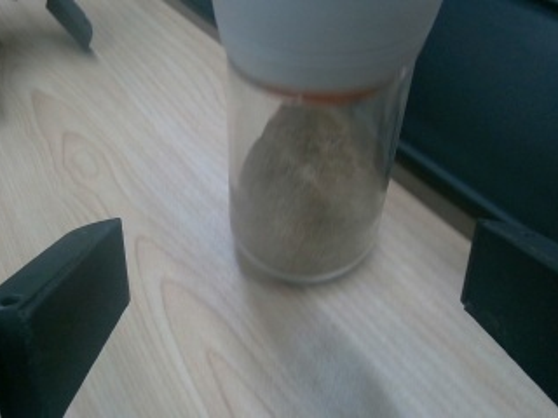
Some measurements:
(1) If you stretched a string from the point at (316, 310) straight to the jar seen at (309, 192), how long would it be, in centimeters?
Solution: About 5.3 centimeters.
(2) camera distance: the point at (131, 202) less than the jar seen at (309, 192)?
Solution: Nope.
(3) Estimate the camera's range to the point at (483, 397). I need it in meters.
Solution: About 0.137 meters.
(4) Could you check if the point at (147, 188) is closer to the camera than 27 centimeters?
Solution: Yep.
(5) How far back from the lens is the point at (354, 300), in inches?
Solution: About 6.2 inches.
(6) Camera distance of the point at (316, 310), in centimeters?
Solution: About 15.5 centimeters.
